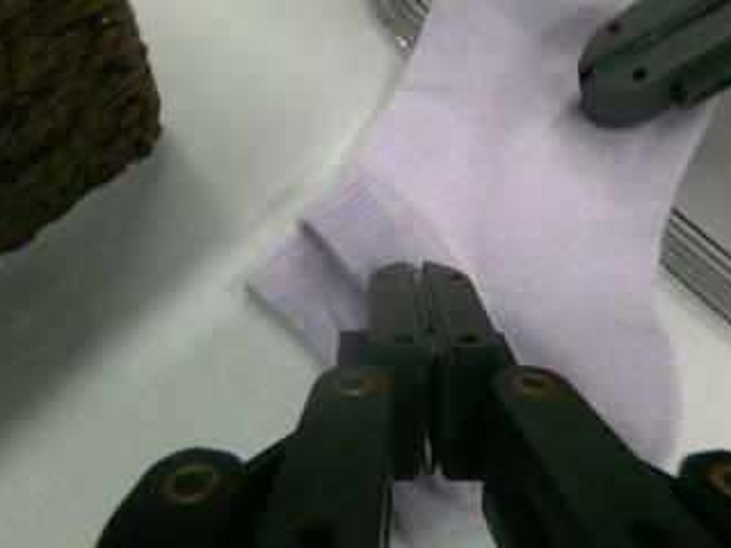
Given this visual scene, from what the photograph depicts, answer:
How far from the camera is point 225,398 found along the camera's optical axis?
108mm

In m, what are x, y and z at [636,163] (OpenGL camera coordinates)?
(0.074, 0.030, -0.135)

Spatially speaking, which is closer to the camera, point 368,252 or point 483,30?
point 368,252

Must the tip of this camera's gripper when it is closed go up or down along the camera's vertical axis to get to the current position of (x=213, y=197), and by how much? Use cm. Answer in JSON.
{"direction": "up", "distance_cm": 2.6}

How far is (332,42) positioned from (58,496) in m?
0.132

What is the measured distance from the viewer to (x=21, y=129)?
0.285ft

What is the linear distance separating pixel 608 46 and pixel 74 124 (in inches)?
4.71

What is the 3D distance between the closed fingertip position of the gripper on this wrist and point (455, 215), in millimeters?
24

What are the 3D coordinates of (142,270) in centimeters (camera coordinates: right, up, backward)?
(-5.1, 0.1, -11.3)

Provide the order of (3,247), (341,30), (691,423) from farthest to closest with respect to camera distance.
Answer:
(341,30) > (691,423) > (3,247)

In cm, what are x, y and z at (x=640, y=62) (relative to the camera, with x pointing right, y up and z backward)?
(6.4, 4.9, -11.4)

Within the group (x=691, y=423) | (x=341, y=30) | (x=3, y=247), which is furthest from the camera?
(x=341, y=30)

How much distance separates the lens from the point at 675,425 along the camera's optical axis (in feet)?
0.353

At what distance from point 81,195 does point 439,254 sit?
82 mm

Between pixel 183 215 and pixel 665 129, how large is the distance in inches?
5.15

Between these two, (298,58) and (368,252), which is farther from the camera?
(298,58)

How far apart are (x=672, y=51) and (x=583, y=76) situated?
0.062 feet

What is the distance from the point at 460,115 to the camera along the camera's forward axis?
0.428ft

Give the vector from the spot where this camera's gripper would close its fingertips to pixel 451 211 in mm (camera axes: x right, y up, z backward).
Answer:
(10, 22, -4)

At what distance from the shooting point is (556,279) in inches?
4.51

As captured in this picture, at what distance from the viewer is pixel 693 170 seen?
0.152m

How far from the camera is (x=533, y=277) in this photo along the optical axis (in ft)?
0.372

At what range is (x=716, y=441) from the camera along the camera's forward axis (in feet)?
0.414

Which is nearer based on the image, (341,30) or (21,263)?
(21,263)

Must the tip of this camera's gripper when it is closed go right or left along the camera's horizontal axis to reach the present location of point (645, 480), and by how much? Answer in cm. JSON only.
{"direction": "right", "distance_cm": 1.8}

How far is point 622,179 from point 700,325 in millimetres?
47

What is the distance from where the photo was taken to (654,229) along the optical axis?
128mm
